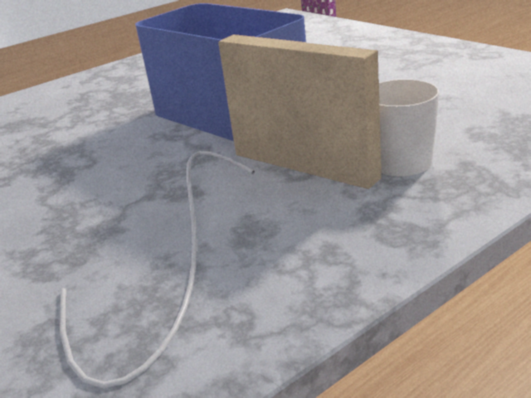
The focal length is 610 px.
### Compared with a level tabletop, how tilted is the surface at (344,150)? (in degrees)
around 90°

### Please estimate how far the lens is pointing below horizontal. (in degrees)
around 30°

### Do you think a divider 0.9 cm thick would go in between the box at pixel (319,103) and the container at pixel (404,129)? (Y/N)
N

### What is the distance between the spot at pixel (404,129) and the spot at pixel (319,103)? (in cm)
around 7.9 cm

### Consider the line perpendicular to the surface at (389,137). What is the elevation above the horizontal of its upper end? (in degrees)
around 3°

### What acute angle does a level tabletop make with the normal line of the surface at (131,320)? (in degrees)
around 90°

